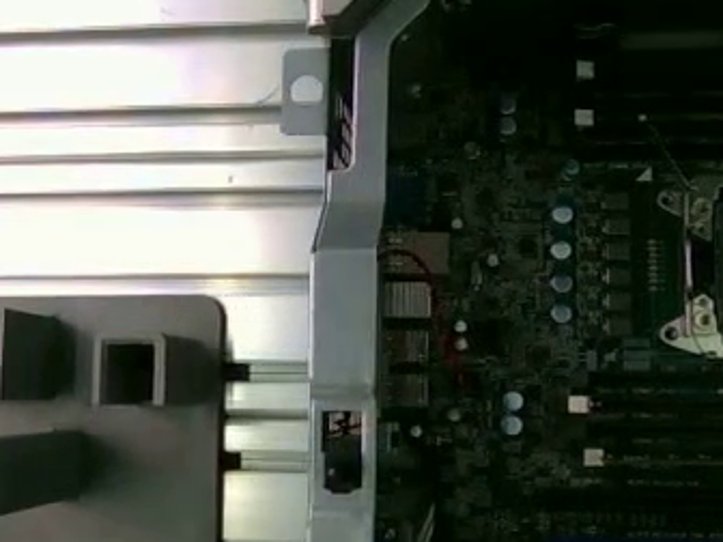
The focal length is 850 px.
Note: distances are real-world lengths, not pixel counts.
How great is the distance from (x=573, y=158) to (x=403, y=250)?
0.087 meters

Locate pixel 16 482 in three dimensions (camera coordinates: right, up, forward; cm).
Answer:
(-13.3, -8.2, 33.3)

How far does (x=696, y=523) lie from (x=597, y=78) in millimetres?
185

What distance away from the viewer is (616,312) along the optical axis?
13.27 inches

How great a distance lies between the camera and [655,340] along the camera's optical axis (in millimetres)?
338

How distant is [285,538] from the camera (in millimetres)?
372

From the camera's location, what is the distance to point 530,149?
35.7 cm

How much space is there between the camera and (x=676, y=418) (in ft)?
1.091

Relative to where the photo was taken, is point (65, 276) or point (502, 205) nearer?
point (502, 205)

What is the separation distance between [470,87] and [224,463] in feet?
0.647

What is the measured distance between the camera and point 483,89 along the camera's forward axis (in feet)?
1.194

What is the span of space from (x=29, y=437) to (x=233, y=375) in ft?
0.287

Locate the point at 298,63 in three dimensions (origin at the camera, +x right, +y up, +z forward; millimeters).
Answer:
(-17, 57, 237)

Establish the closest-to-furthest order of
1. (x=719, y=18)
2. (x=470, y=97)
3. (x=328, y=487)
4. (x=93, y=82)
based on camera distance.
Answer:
(x=328, y=487) < (x=719, y=18) < (x=470, y=97) < (x=93, y=82)

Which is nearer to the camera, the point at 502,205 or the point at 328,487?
the point at 328,487

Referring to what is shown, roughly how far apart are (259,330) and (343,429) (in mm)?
186

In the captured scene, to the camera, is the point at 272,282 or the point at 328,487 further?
the point at 272,282

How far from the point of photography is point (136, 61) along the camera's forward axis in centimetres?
41.5

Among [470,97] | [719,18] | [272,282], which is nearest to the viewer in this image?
[719,18]

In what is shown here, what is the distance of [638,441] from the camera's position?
1.094ft

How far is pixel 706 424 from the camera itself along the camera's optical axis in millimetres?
331

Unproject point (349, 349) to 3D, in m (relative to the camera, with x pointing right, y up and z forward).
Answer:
(-0.003, -0.019, 0.208)
